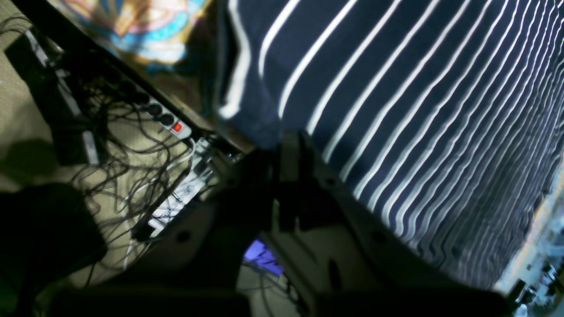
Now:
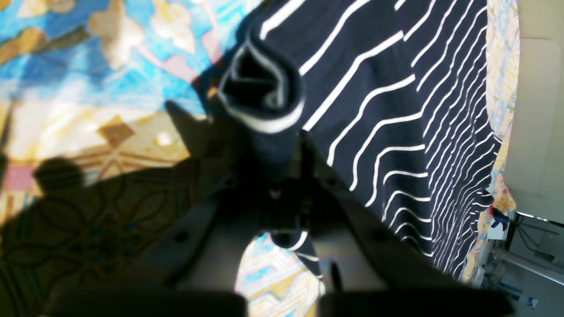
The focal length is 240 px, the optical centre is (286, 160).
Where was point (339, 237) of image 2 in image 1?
on the gripper
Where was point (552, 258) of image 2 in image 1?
out of view
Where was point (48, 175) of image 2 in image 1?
moved
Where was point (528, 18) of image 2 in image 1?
out of view
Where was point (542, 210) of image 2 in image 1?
out of view
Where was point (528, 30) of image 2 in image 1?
out of view
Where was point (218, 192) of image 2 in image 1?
on the gripper
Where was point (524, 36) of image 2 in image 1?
out of view
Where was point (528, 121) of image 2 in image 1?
out of view
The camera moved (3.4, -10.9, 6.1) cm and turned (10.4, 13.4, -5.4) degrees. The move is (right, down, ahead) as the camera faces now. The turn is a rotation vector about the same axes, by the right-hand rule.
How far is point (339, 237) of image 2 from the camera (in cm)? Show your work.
In image 1: it moves with the camera, so can't triangulate
Estimated depth: about 7.4 cm
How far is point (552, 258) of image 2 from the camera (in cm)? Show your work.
In image 1: out of view, so can't triangulate
Estimated depth: about 140.9 cm
